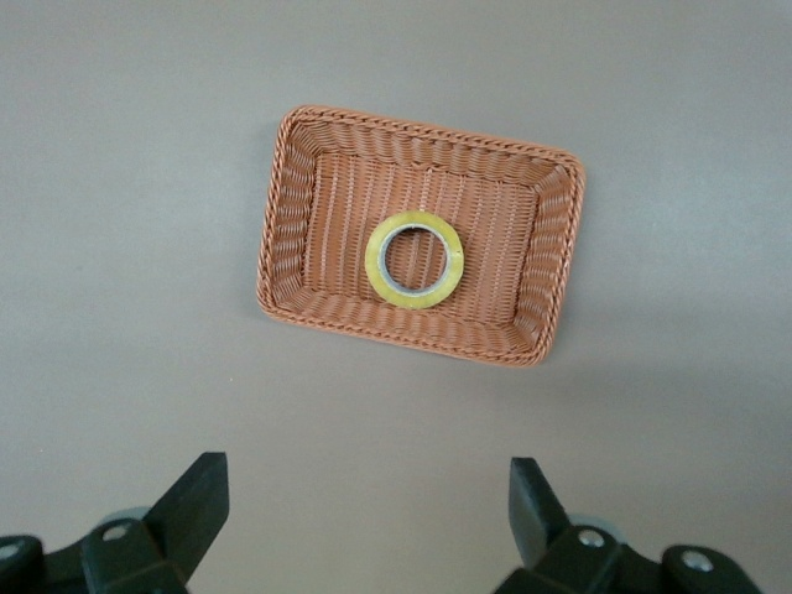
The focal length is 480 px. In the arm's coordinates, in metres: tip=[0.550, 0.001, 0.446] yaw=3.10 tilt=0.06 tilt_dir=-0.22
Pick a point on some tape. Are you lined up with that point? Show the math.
Tape: at (389, 290)
Going straight down, the gripper lands at: (413, 328)
Offset right in the picture ≈ -0.028 m
Offset up in the picture ≈ 0.045 m
Picture right, in the arm's axes = (cos(yaw), sin(yaw)) = (cos(3.10), sin(3.10)) = (-0.999, 0.042)
Picture up, in the arm's axes = (-sin(yaw), cos(yaw)) = (-0.042, -0.999)
Move = offset right × picture right + offset up × picture up = -0.028 × (-0.999, 0.042) + 0.045 × (-0.042, -0.999) = (0.026, -0.046) m
Goal = tip + move = (0.550, 0.001) + (0.026, -0.046) = (0.576, -0.045) m
Distance to move = √(0.026² + (-0.046)²) = 0.053 m
Lined up (within 0.02 m)? 0.053 ≥ 0.02, so no
